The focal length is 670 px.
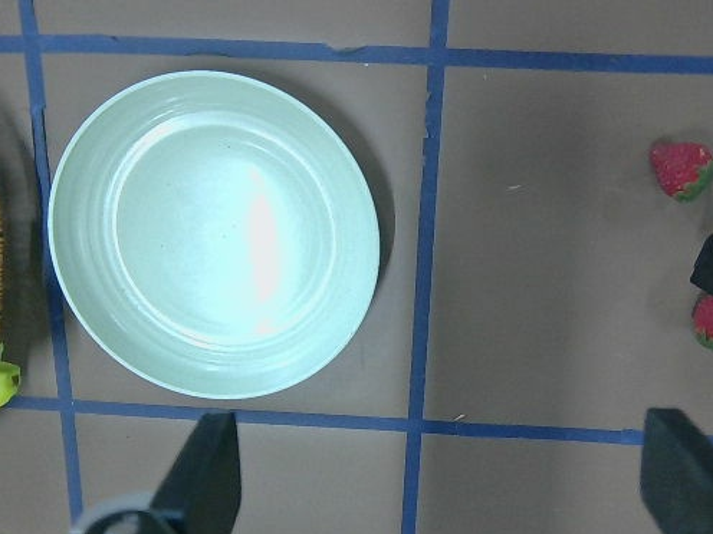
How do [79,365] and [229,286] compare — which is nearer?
[229,286]

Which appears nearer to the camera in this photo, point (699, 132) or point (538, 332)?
point (699, 132)

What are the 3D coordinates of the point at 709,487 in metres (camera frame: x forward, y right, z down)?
(0.111, 0.060, 0.037)

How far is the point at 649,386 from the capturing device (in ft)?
1.39

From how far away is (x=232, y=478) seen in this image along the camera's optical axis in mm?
139

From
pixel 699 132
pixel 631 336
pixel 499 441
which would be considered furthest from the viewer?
pixel 499 441

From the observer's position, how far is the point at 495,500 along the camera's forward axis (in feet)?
1.50

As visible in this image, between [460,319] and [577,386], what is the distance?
8.9 centimetres

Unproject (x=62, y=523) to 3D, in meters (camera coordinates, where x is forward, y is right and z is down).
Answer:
(0.495, -0.211, 0.185)

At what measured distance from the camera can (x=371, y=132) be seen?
39.5 cm

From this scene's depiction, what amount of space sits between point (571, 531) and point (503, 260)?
0.664 feet

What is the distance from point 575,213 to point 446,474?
0.20 meters

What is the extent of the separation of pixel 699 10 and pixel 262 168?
0.856ft

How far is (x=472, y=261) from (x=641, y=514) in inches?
8.48

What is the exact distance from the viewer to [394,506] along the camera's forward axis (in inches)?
18.34

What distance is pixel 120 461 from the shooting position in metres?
0.48

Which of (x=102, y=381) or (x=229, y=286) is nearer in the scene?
(x=229, y=286)

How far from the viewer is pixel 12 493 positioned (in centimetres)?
49.2

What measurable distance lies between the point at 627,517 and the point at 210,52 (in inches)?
15.91

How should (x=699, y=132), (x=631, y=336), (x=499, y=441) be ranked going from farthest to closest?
(x=499, y=441), (x=631, y=336), (x=699, y=132)

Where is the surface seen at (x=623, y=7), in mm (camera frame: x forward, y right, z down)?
(362, 147, -143)

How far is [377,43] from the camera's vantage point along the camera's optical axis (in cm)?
38.1

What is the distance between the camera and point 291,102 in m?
0.37
